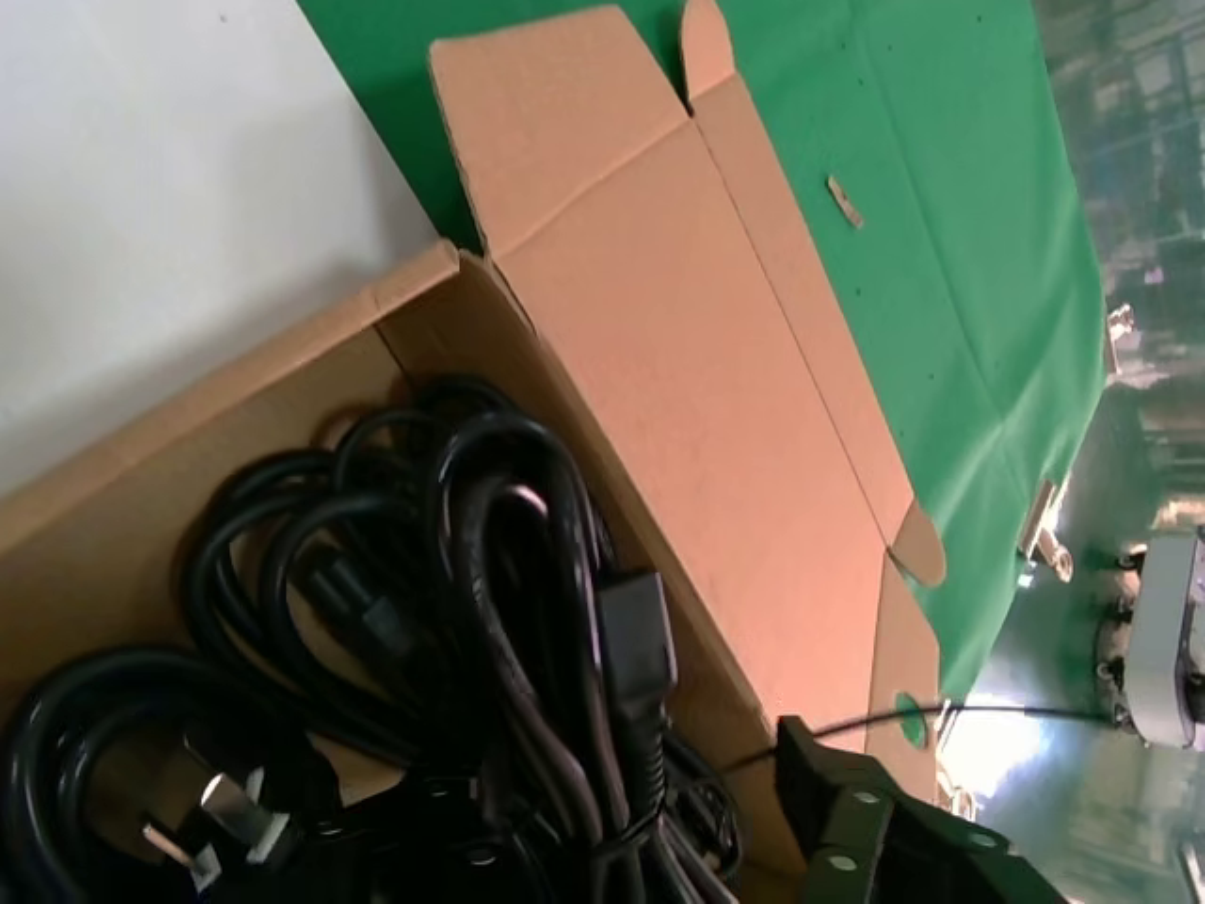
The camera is 194 millimeters above the work surface.
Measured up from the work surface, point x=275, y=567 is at 20 millimeters.
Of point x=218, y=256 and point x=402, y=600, point x=218, y=256 is lower.
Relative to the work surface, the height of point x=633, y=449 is 51 millimeters.
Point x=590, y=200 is 35 millimeters above the work surface.
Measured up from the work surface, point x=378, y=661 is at 18 millimeters.
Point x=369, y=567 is 22 millimeters above the work surface.
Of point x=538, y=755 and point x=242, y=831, point x=538, y=755 is higher.
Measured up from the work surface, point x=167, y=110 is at 0 millimeters.
